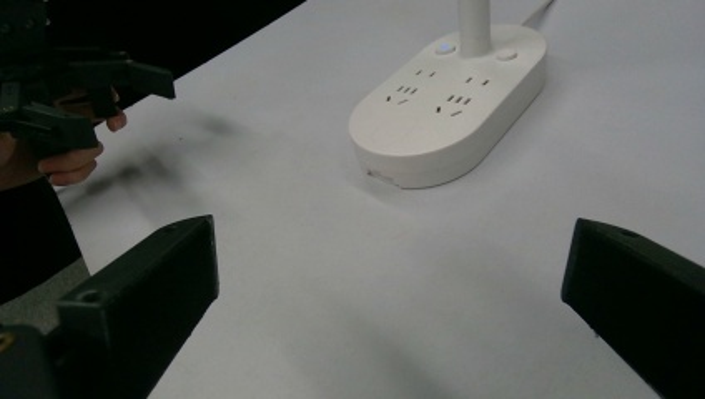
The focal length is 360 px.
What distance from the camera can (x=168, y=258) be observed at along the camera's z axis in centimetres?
7.4

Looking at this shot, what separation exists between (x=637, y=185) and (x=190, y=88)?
0.51m

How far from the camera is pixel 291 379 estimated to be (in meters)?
0.18

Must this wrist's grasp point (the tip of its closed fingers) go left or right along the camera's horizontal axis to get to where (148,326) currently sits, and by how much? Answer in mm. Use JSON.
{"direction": "left", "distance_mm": 47}

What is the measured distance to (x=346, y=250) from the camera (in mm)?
223

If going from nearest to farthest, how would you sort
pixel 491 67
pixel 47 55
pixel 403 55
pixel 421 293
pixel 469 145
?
pixel 421 293, pixel 469 145, pixel 491 67, pixel 47 55, pixel 403 55

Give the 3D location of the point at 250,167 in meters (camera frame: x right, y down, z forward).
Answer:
(-0.090, -0.028, 0.320)

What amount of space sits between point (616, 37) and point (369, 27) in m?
0.27

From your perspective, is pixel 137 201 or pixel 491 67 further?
pixel 137 201

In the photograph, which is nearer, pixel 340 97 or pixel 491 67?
pixel 491 67

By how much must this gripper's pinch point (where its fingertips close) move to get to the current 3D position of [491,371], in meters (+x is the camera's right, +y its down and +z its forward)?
(0.051, 0.067, 0.041)

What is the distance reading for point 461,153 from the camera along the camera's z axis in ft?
0.73

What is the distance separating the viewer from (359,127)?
0.839ft

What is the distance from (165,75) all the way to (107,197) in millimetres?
139

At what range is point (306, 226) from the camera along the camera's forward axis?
0.813ft

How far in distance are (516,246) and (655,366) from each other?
0.409 ft

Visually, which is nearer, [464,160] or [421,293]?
[421,293]

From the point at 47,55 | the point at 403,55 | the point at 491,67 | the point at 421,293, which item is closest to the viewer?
the point at 421,293

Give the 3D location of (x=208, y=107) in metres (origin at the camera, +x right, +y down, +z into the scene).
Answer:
(-0.172, -0.111, 0.433)

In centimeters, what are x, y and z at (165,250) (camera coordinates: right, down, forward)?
(-3.9, 1.1, 7.5)

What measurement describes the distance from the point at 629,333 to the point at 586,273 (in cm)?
1.5

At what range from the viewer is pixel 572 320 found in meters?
0.16

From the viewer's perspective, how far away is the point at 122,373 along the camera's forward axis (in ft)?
0.20

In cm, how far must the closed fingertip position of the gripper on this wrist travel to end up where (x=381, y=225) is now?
11.7

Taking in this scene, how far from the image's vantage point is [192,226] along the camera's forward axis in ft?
0.28

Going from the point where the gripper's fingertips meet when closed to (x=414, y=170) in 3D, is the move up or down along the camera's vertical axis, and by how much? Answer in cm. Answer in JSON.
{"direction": "up", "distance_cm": 2.5}

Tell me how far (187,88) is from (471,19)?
398mm
